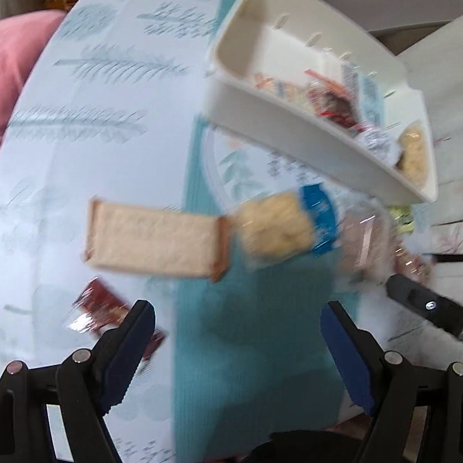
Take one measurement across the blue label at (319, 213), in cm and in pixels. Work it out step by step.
Physical size ≈ 7.5 cm
Edges: (313, 184), (328, 251)
Apparent size = √((328 − 313)² + (251 − 184)²) = 69 px
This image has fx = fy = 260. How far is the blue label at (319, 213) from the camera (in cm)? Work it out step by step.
Depth = focal length × physical size / apparent size = 260 × 7.5 / 69 = 28.3 cm
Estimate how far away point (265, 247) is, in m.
0.230
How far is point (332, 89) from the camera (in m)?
0.273
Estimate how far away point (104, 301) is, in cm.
20.0
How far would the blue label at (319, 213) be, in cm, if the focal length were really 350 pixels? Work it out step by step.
Depth = focal length × physical size / apparent size = 350 × 7.5 / 69 = 38.0 cm
